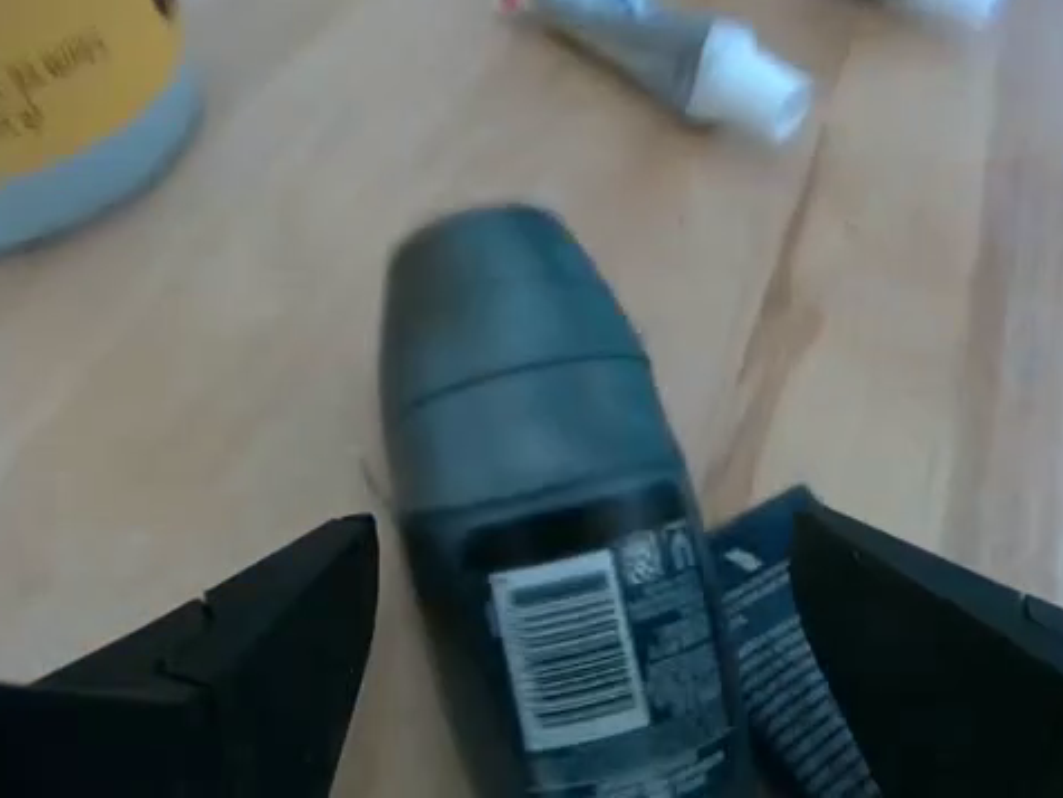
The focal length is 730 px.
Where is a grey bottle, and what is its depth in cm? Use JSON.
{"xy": [532, 497], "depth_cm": 8.6}
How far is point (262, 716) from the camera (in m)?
0.069
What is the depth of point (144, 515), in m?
0.117
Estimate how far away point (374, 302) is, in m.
0.149
